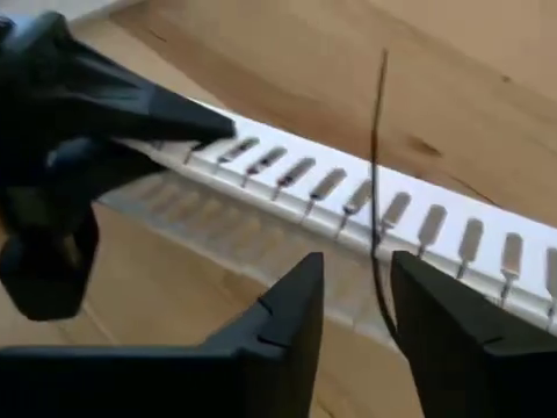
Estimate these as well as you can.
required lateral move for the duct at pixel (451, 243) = right
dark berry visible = 0
